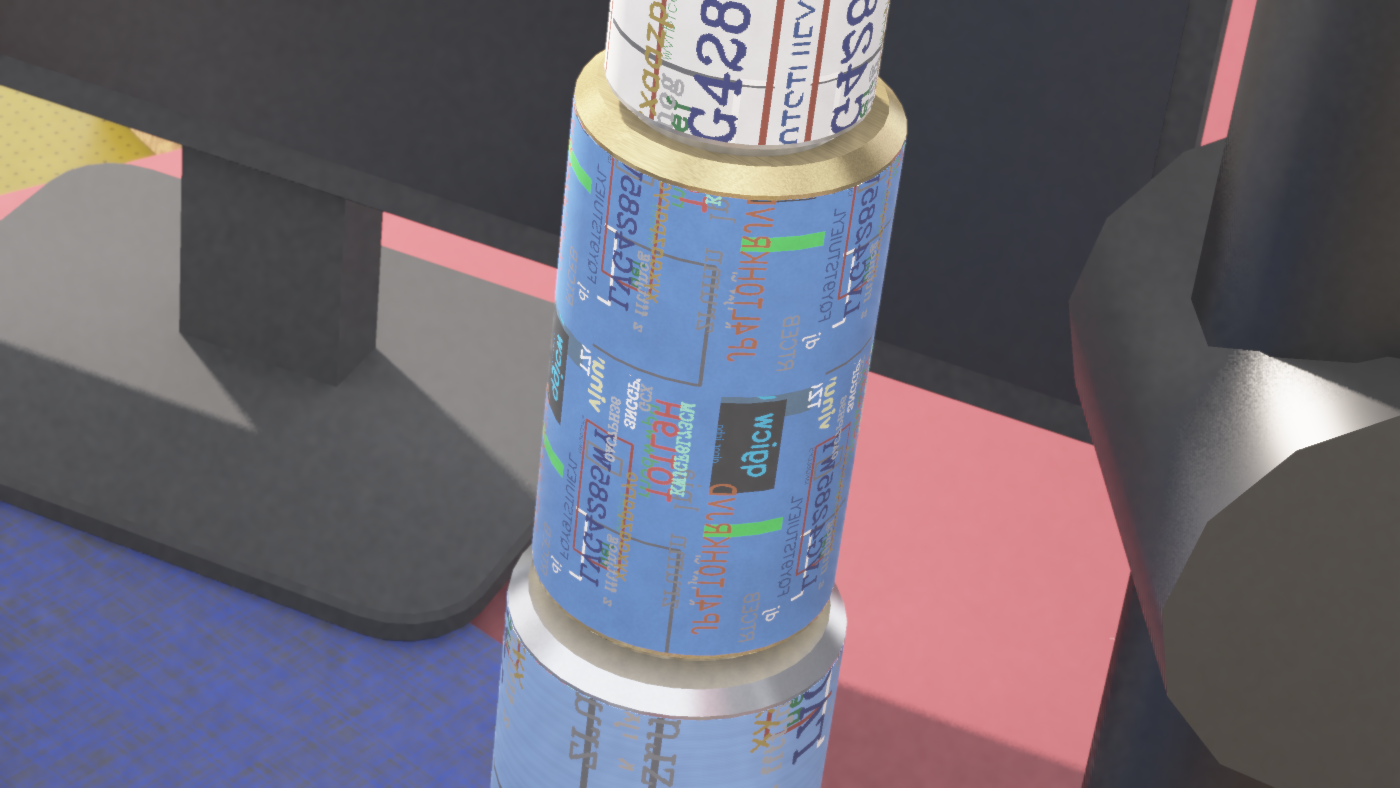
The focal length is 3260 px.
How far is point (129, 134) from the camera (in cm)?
287.2
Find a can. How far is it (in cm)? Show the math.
Location: (707, 377)
Edge pixels: (551, 346), (867, 377)
Span in the image = sqrt((867 - 551)^2 + (377 - 346)^2) = 318 px
True span ≈ 6.5 cm
Distance from the camera = focal length * true span / span in the image = 3260 * 6.5 / 318 = 66.6 cm
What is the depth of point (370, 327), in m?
1.00
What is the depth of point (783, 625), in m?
0.69
